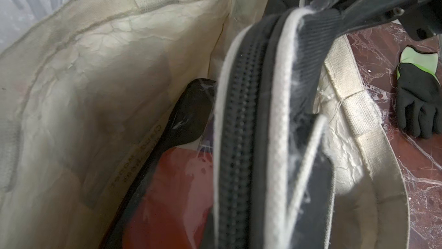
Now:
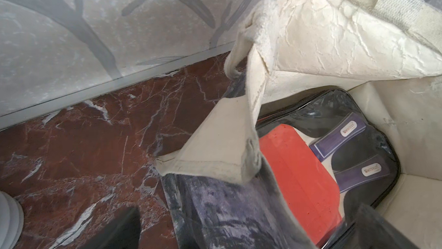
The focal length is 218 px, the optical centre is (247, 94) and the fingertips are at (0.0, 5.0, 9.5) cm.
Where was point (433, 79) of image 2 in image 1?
[230, 15]
